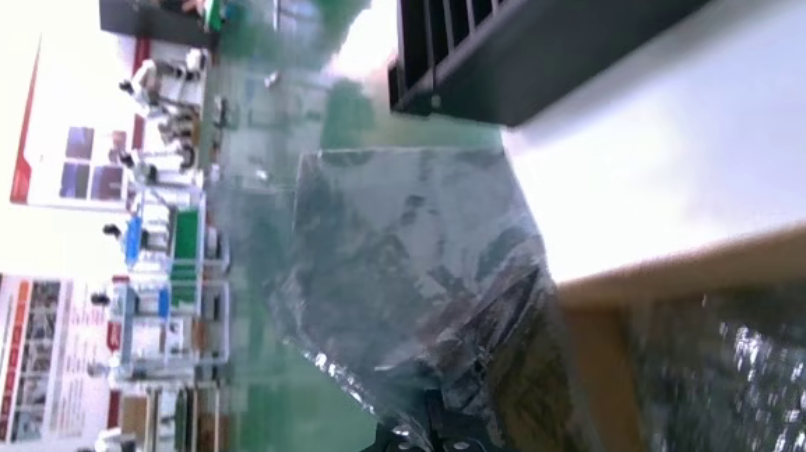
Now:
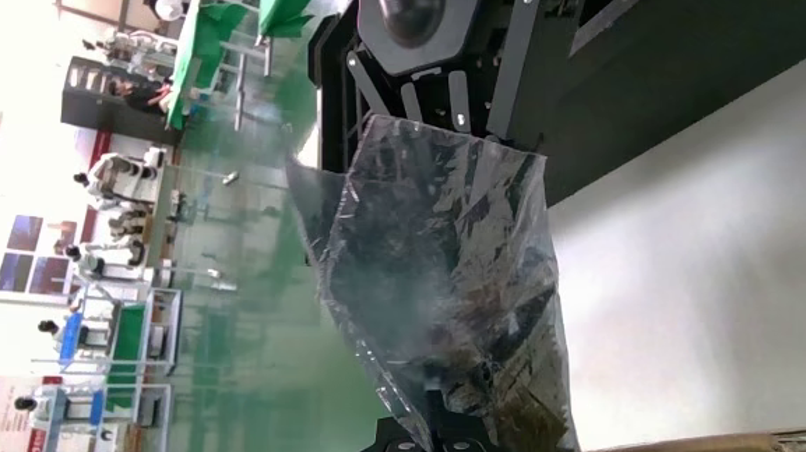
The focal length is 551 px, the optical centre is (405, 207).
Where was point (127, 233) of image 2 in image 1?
[177, 137]
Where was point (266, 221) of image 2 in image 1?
[308, 124]
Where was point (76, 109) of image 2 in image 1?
[114, 16]
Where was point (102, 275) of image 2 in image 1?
[155, 181]
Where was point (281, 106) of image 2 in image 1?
[320, 2]
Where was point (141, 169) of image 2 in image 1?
[185, 72]
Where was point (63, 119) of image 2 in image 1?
[103, 26]
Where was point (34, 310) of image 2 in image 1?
[97, 215]
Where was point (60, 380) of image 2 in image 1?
[128, 278]
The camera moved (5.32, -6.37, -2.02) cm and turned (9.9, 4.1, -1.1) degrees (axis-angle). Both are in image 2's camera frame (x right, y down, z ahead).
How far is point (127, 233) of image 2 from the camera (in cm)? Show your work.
Match in image 1: (177, 137)
Lens distortion: small
Corrected for the turn = (177, 137) rotated by (-9.9, -4.1, 1.1) degrees = (132, 227)
Disparity in y = 227 - 233 = -6 px, too small to triangulate
Depth by eye ≈ 482.5 cm
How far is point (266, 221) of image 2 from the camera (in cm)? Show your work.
Match in image 1: (308, 124)
Lens distortion: small
Corrected for the turn = (308, 124) rotated by (-9.9, -4.1, 1.1) degrees = (269, 217)
Disparity in y = 217 - 221 = -4 px, too small to triangulate
Depth by eye ≈ 436.9 cm
